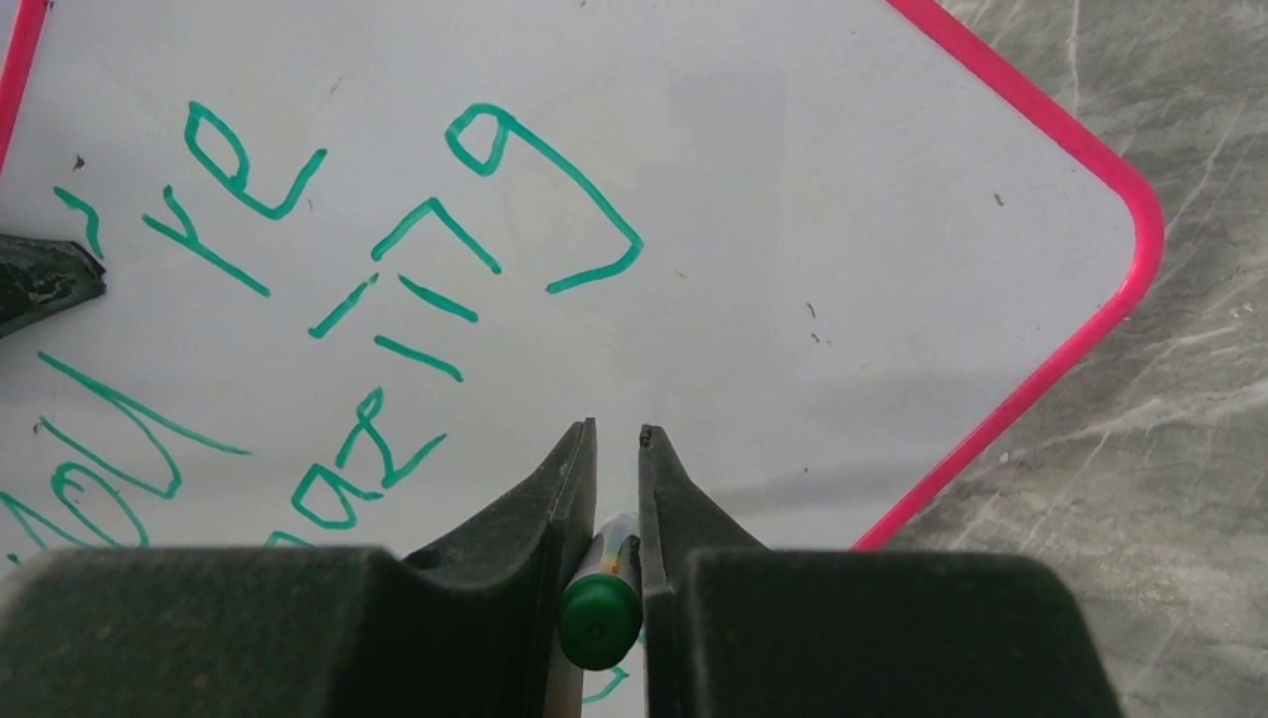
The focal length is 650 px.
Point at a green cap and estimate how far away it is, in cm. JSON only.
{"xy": [600, 606], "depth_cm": 8.0}
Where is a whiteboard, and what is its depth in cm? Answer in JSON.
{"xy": [468, 223], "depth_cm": 17.3}
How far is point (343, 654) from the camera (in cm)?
3.2
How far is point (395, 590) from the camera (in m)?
0.038
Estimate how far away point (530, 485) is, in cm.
10.4
